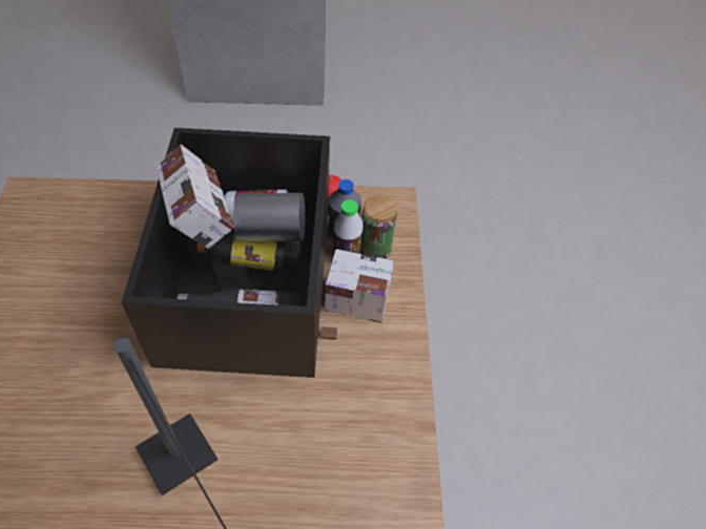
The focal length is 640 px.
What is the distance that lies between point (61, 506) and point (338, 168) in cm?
162.6

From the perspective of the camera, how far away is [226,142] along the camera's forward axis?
1.220 m

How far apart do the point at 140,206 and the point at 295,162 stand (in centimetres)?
37.9

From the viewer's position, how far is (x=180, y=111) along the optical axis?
2534mm

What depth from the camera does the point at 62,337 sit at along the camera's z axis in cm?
118.0

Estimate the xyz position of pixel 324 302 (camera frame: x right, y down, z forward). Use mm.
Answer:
(-57, 75, 1253)

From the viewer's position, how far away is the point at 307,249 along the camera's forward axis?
1326 millimetres

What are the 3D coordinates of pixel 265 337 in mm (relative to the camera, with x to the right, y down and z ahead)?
(-144, 120, 1044)

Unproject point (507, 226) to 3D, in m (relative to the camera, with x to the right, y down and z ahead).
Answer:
(0.542, -0.134, 2.257)

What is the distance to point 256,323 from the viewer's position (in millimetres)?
1009

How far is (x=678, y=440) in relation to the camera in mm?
1820

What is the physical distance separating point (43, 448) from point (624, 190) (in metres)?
2.101

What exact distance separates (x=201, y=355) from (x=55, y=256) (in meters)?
0.429

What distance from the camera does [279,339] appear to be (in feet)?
3.436

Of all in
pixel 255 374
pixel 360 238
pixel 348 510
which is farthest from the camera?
pixel 360 238

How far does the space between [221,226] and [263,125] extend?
1511 mm

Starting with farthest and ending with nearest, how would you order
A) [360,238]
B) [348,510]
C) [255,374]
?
[360,238] → [255,374] → [348,510]

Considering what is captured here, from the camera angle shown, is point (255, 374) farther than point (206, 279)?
No

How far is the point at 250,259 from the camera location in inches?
45.84

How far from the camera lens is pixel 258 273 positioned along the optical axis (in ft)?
4.211

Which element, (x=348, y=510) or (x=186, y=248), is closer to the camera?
(x=348, y=510)

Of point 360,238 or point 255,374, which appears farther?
point 360,238

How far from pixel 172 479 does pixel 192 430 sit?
84 millimetres
